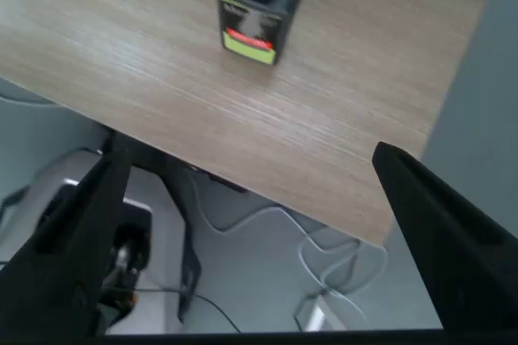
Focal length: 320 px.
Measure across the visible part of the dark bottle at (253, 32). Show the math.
True size ≈ 6.3 cm
Endpoints: (220, 32), (287, 32)
Size in pixels = 287 − 220 = 67 px
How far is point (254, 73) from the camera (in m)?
0.342
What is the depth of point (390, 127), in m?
0.342
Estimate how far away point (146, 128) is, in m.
0.343
